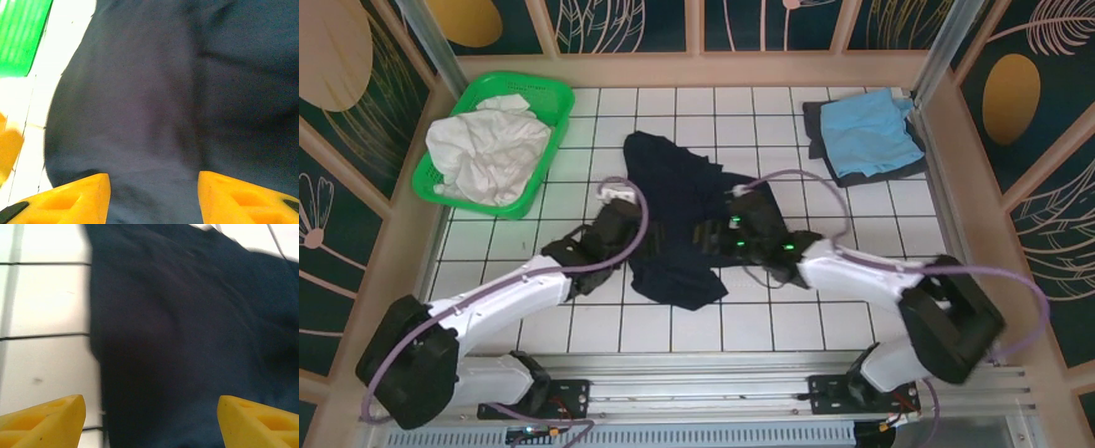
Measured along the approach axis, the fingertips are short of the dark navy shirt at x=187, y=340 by five inches.
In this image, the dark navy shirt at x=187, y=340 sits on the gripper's right.
